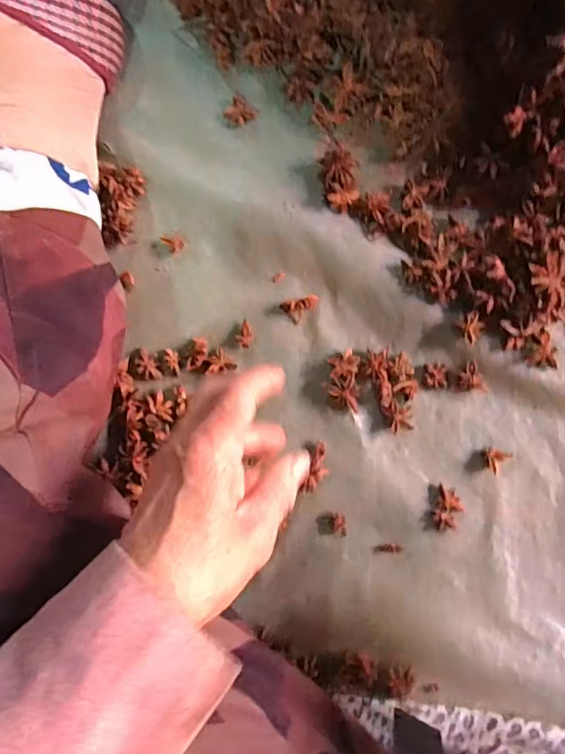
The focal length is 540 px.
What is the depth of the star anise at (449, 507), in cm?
39.3
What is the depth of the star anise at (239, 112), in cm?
41.9
